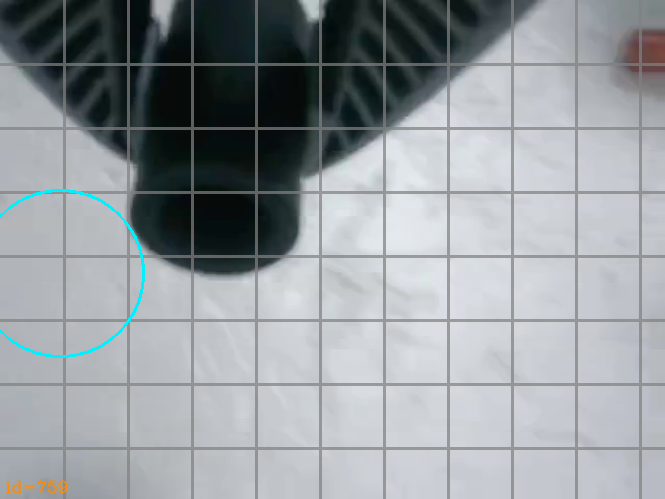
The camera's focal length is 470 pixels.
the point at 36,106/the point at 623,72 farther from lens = point at 36,106
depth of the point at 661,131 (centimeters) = 16.9
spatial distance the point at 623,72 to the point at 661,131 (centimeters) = 2.6
